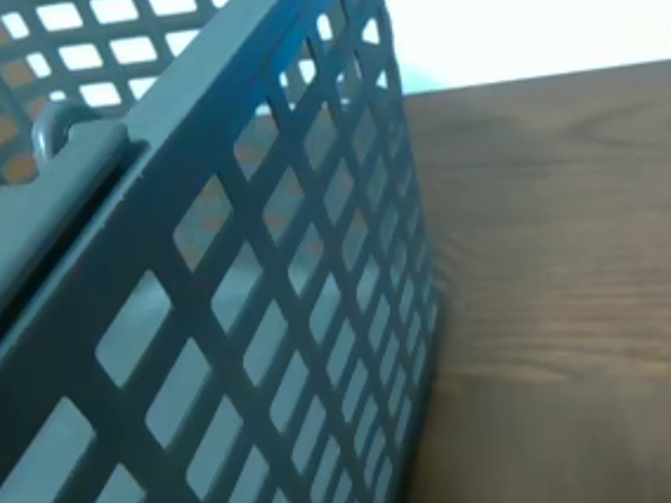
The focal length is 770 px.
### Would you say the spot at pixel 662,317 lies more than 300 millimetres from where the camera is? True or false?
true

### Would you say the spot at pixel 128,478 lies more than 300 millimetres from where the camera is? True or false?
false

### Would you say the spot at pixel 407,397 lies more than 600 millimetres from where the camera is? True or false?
false

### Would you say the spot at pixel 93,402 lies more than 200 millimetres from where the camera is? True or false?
false

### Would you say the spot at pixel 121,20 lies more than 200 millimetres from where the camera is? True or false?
true

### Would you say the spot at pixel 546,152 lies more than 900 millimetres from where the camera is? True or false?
false

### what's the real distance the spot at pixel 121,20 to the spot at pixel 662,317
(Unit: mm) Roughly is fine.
338

